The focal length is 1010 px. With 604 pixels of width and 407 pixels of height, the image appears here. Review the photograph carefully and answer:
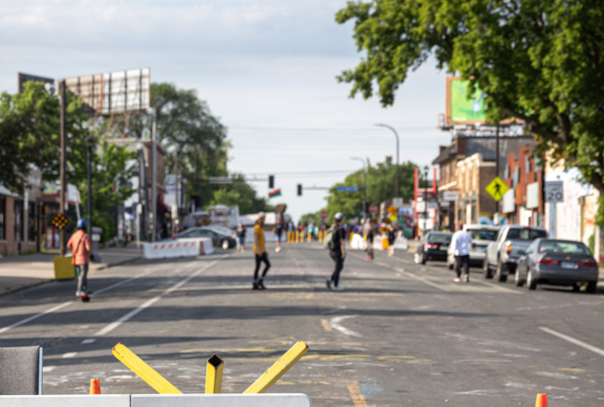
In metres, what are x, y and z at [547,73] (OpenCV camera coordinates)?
(8.06, -4.28, 34.42)

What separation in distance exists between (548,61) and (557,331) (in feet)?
61.5

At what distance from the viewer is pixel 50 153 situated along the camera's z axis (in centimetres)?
3266

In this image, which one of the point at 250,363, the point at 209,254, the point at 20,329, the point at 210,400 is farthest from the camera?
the point at 209,254

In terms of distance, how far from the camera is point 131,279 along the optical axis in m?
33.7

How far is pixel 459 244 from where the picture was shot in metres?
32.0

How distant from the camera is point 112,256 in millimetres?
54556

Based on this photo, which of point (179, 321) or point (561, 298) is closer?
point (179, 321)

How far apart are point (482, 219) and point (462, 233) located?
3720 centimetres

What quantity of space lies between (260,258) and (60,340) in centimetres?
1082

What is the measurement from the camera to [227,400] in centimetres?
563

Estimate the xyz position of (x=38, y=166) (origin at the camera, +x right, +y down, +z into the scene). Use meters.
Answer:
(-8.38, -1.20, 31.68)

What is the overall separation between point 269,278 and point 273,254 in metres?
22.7

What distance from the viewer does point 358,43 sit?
41.1m

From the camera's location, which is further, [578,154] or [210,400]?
[578,154]

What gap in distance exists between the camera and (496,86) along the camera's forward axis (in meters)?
36.1

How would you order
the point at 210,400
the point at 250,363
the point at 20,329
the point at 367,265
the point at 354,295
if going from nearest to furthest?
the point at 210,400 → the point at 250,363 → the point at 20,329 → the point at 354,295 → the point at 367,265

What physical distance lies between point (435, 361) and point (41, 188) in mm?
53840

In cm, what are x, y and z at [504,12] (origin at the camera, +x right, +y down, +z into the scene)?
(704, -666, 3642)

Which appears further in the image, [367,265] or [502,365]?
[367,265]

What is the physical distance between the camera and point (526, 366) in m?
13.0

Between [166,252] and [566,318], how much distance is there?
38.3 meters

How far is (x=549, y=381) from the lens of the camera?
1187cm
